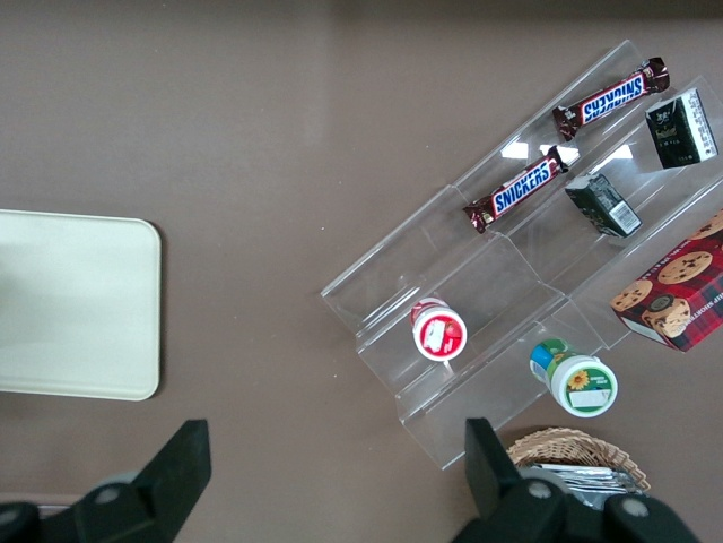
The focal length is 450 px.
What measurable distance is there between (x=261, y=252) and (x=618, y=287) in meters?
0.464

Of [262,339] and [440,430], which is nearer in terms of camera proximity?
[440,430]

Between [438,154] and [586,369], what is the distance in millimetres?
330

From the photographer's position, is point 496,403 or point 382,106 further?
point 382,106

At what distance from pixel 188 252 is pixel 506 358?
1.428 ft

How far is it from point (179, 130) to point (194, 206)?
0.101 metres

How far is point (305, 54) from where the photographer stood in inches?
22.73

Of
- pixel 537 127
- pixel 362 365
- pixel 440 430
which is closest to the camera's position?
pixel 440 430

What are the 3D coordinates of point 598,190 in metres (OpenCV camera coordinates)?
(0.246, -0.083, 0.483)

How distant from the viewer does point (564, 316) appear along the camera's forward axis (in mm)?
522

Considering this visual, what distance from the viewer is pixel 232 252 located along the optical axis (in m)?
0.614

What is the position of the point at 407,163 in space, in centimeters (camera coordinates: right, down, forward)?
(5.1, -13.8, 59.1)

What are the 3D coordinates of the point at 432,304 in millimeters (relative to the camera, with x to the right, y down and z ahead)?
(63, 36, 443)

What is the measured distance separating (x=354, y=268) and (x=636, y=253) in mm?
356

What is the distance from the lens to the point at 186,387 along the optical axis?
64.0 centimetres

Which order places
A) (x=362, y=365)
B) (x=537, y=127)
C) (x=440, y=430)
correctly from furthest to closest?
(x=362, y=365), (x=537, y=127), (x=440, y=430)

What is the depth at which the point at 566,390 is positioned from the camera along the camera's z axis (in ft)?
1.231

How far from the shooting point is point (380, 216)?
0.601 m

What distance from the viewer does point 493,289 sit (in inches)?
23.83

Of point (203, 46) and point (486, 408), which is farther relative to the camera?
point (203, 46)

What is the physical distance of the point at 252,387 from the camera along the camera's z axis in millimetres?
636

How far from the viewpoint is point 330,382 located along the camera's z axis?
2.064ft

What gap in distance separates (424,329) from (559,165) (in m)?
0.262
